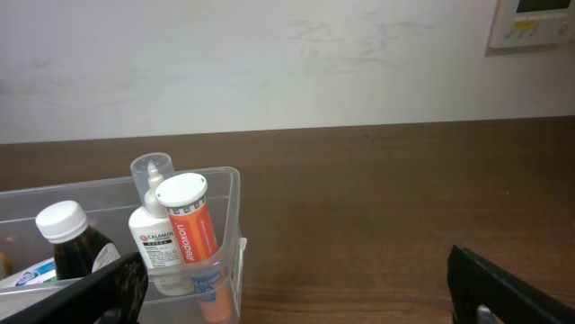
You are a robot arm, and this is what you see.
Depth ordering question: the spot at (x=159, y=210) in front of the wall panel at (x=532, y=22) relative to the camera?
Yes.
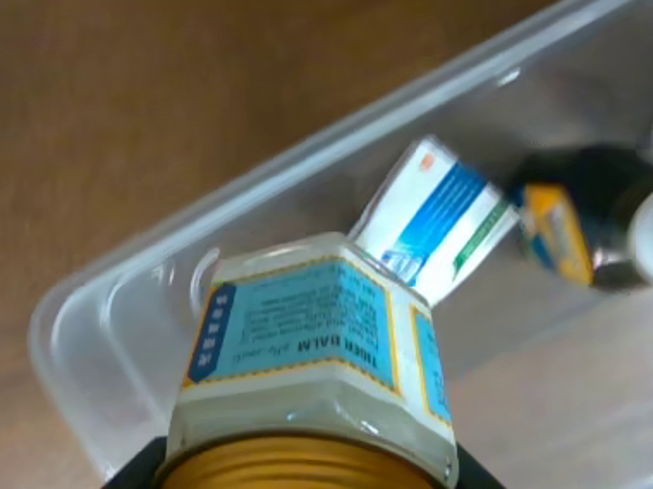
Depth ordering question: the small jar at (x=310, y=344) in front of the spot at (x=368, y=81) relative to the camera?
Yes.
